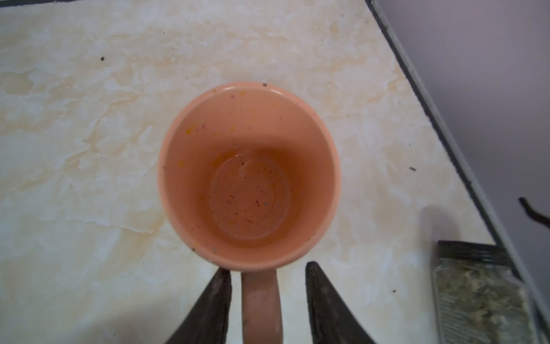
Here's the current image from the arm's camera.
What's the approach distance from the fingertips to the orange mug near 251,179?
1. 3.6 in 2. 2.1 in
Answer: 1. 3.6 in
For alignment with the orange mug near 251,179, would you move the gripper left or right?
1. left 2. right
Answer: 1. left
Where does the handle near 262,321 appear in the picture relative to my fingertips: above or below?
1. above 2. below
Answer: 2. below
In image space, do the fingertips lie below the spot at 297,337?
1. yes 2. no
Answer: 2. no
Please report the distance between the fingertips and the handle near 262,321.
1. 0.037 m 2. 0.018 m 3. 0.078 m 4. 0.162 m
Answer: 2. 0.018 m
